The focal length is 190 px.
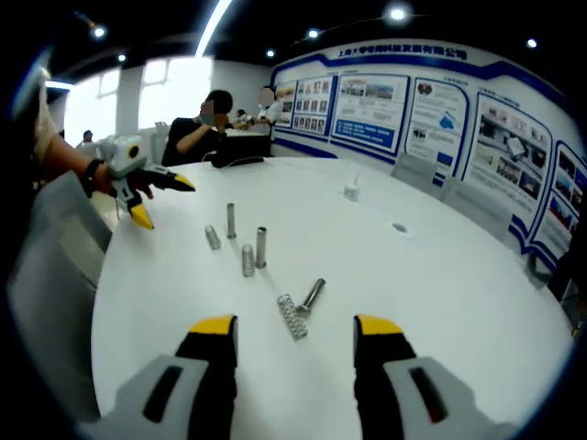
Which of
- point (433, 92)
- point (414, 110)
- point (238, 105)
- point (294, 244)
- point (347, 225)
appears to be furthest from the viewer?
point (238, 105)

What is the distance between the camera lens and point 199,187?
47.2cm

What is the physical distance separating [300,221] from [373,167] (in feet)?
7.484

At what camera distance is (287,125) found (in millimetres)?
3717

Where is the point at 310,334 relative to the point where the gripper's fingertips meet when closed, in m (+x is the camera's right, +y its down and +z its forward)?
(0.010, 0.050, 0.052)

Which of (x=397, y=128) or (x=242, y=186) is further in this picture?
(x=397, y=128)

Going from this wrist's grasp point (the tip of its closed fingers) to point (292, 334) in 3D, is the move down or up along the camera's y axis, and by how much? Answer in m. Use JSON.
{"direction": "down", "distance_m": 0.048}

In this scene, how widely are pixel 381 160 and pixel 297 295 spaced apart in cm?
239.8

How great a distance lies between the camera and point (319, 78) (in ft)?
8.621

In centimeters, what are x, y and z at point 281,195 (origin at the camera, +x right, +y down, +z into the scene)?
(-4.0, -7.7, 48.1)

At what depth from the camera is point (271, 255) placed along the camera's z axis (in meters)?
0.281

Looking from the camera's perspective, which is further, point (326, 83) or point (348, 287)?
point (326, 83)

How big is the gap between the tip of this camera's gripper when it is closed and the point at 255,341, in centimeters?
7.6

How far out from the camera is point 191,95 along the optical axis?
3.004 meters

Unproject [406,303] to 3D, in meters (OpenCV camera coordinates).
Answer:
(0.152, 0.107, 0.221)

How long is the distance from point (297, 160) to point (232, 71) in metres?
4.352

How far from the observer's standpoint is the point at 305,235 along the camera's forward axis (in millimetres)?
340

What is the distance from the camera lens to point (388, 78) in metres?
1.670

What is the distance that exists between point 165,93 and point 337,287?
462.6cm

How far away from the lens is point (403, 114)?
170.7cm

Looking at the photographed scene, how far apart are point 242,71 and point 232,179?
15.466ft

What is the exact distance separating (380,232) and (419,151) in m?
1.936

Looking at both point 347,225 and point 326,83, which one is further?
point 326,83

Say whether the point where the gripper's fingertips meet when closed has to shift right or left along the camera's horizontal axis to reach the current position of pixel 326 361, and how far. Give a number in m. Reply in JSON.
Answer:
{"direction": "right", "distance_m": 0.025}

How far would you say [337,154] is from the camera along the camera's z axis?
277.9 centimetres

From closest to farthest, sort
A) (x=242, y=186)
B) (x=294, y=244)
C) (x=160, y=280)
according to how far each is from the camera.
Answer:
1. (x=160, y=280)
2. (x=294, y=244)
3. (x=242, y=186)

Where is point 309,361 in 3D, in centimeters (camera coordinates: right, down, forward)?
(1.2, 12.8, 15.0)
